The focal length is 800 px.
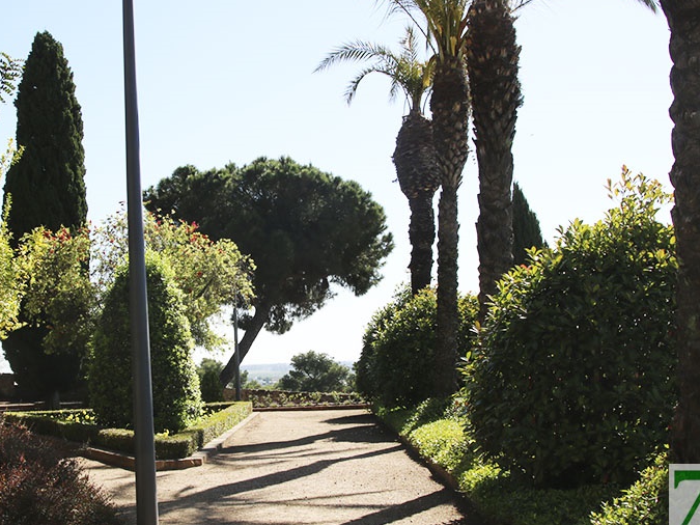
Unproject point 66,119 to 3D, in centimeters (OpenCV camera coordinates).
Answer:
(-915, -462, 2525)

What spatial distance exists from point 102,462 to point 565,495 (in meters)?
8.39

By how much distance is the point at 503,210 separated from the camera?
13198 millimetres

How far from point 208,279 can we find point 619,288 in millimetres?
16711

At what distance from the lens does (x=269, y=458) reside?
13323 millimetres

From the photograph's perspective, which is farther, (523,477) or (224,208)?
(224,208)

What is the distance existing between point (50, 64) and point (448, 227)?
51.1ft

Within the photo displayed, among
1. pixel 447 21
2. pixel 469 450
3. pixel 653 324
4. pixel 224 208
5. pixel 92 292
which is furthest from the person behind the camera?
pixel 224 208

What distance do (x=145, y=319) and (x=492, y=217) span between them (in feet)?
23.6

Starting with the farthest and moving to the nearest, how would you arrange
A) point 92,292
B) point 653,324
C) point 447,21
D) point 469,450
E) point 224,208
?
1. point 224,208
2. point 92,292
3. point 447,21
4. point 469,450
5. point 653,324

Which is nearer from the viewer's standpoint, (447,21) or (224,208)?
(447,21)

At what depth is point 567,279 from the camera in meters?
7.51

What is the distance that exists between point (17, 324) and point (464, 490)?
289 inches

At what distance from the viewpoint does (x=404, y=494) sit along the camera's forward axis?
9.52m

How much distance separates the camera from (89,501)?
593 cm

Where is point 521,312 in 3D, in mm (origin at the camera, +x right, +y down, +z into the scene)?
(1571, 464, 7592)

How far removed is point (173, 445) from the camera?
12.4 metres

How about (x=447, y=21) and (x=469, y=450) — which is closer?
(x=469, y=450)

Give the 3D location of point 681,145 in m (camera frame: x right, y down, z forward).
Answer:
(2.24, -0.79, 5.64)

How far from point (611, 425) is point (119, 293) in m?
9.95

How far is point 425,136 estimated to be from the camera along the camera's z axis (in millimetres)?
24841

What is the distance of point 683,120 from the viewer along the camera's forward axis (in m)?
5.65

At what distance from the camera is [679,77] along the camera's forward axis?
5681 mm
